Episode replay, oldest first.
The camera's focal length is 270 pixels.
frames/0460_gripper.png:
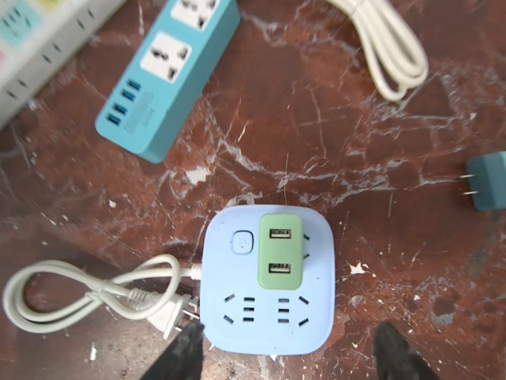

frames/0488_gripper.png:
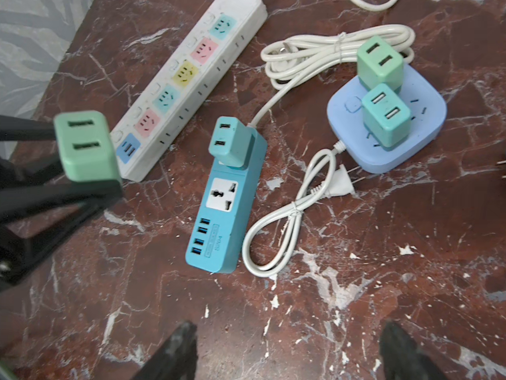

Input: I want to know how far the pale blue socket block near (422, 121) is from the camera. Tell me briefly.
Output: It's roughly 263 millimeters from the lens.
